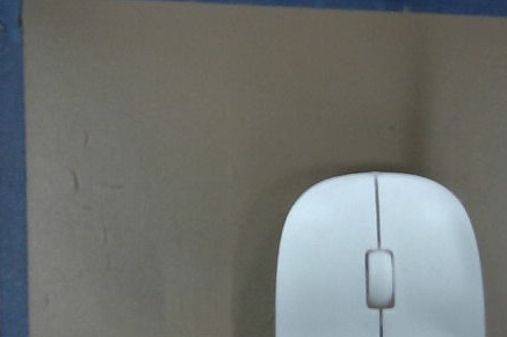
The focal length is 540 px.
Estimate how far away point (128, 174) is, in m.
0.17
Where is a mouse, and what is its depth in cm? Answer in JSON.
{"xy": [381, 319], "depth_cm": 14.4}
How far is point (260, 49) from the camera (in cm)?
16.0
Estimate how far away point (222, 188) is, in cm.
16.6
